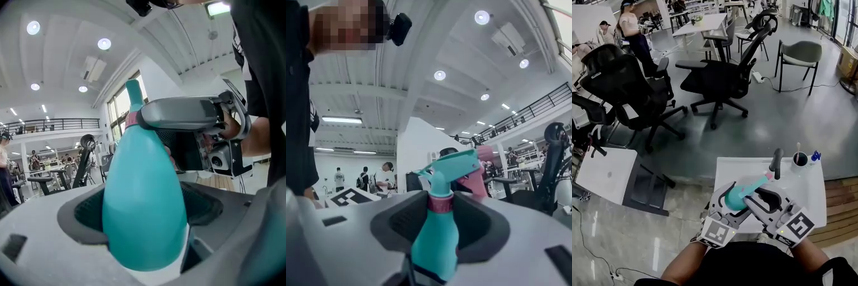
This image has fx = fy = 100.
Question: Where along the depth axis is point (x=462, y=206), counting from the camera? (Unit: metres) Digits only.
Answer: 0.083

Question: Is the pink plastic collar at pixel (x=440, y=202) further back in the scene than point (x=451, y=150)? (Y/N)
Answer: N

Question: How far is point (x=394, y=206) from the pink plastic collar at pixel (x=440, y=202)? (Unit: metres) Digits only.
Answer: 0.052

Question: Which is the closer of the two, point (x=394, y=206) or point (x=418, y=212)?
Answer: point (x=394, y=206)

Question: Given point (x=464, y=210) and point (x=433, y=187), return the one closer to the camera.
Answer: point (x=464, y=210)

